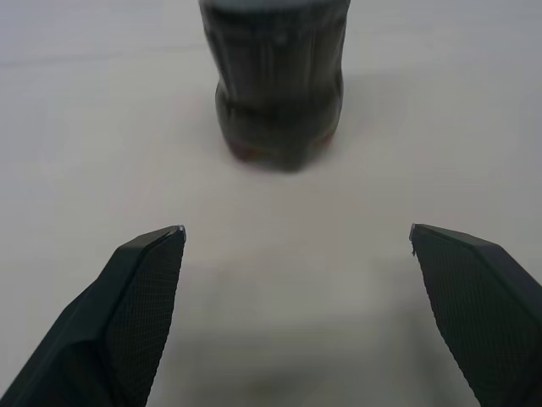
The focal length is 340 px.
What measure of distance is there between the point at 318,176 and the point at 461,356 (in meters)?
0.099

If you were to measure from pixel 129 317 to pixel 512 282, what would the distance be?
0.246ft

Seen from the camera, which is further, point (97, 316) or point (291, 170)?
point (291, 170)

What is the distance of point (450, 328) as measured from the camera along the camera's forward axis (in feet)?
0.262

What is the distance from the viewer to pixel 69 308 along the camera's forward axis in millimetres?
63

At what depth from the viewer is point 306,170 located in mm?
163

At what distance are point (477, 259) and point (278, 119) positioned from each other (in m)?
0.095

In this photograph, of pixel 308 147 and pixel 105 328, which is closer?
pixel 105 328

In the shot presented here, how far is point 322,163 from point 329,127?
1.8 cm

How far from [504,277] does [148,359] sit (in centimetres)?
7.6

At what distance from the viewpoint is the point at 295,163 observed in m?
0.165

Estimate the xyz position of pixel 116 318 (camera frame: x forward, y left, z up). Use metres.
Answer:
(0.061, 0.028, -0.021)

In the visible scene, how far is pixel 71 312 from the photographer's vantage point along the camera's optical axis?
6.2cm

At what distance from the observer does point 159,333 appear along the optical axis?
0.079 metres

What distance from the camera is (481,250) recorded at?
0.073m

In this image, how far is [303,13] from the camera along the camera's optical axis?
107 mm

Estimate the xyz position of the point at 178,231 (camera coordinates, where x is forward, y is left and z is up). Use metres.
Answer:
(0.096, 0.027, -0.008)

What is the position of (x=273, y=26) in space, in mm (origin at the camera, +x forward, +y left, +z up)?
(108, -1, 58)

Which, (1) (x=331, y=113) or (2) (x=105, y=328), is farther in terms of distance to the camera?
(1) (x=331, y=113)

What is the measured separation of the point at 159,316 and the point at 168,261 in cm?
1.5

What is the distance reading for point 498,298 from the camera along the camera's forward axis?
65 millimetres
